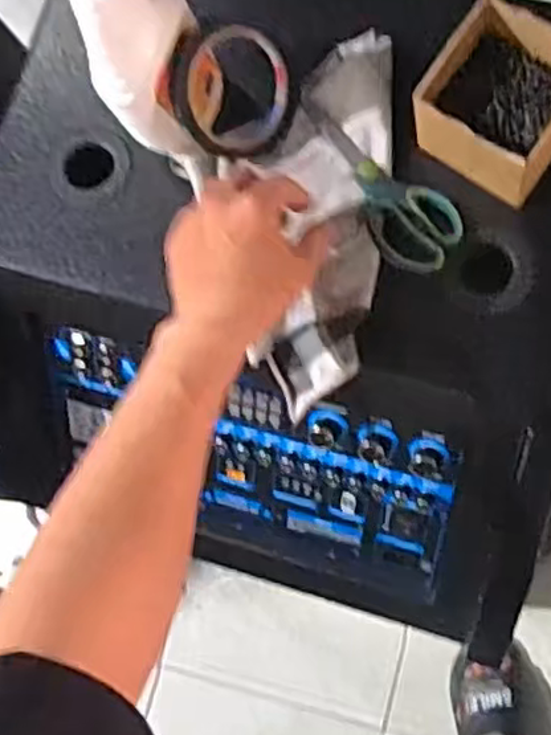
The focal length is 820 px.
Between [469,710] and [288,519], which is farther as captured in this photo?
[469,710]

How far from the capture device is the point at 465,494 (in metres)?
0.638

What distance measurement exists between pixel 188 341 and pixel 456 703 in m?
1.034

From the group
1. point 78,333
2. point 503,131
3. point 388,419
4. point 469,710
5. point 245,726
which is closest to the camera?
point 503,131

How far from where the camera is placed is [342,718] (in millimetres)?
1374

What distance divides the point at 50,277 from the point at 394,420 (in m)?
0.298

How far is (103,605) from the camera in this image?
43.4cm

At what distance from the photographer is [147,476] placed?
46.7cm

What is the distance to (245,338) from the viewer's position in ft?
1.682

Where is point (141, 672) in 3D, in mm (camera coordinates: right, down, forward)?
(-69, 163, 448)

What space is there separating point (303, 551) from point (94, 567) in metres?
0.353

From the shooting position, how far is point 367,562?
0.729m

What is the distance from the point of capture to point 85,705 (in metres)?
0.347

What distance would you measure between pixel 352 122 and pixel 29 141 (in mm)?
264

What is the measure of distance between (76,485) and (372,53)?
1.306 feet

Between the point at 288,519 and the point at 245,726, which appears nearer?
the point at 288,519

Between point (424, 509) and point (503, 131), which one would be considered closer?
point (503, 131)

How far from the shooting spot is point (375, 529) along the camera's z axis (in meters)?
0.716

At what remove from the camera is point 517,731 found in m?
1.256

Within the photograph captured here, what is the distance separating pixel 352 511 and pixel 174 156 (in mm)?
325

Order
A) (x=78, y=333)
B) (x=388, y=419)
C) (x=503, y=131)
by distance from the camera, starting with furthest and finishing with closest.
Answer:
1. (x=78, y=333)
2. (x=388, y=419)
3. (x=503, y=131)

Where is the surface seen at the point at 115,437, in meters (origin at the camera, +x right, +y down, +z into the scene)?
(-0.085, 0.040, 0.471)

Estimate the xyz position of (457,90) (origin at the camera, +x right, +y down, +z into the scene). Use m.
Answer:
(0.135, -0.202, 0.598)
